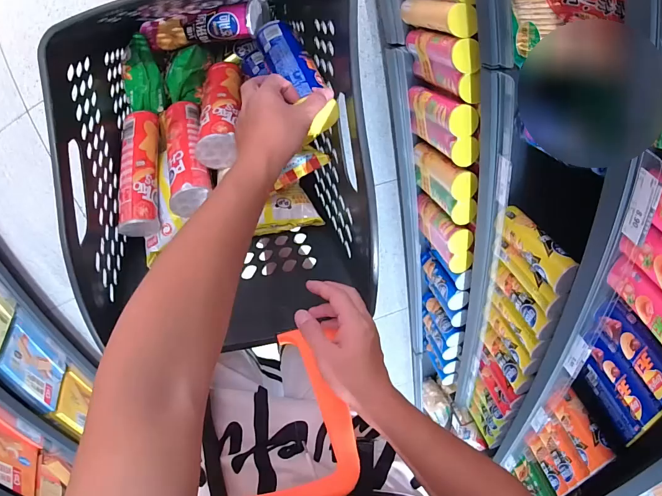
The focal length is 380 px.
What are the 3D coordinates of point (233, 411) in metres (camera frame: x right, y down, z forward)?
(-0.153, 0.248, 0.538)

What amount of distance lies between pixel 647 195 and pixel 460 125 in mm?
434

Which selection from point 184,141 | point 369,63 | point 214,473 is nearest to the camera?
point 214,473

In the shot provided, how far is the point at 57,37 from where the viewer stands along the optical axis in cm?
31.0

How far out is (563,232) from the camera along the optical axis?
4.060 ft

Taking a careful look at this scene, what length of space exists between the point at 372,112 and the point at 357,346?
802 mm

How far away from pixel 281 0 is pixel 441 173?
532mm

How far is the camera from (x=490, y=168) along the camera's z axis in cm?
68.5

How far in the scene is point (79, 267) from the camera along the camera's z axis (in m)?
0.40

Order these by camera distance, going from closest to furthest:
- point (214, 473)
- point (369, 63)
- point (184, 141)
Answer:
point (214, 473)
point (184, 141)
point (369, 63)

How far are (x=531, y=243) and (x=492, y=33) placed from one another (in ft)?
1.29

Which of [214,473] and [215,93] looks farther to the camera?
[215,93]

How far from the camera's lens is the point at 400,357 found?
1763 mm

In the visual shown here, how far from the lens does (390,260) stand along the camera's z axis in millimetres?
1383

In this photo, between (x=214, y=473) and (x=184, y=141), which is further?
(x=184, y=141)

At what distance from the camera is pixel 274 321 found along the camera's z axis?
1.721 ft

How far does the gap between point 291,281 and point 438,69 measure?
53.5 centimetres

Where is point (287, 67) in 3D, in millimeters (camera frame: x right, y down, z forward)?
(-60, -251, 486)

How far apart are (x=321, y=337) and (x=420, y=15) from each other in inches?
26.86

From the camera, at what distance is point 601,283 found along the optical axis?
468 mm

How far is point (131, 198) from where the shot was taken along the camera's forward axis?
20.98 inches

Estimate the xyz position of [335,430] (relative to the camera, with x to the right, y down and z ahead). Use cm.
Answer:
(0.5, 21.5, 41.7)
